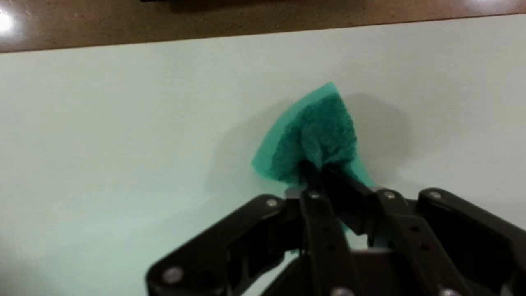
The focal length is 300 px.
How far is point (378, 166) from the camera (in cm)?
18.5
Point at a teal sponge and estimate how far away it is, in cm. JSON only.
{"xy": [320, 127], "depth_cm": 16.5}
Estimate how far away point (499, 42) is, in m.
0.173
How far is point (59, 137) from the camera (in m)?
0.173
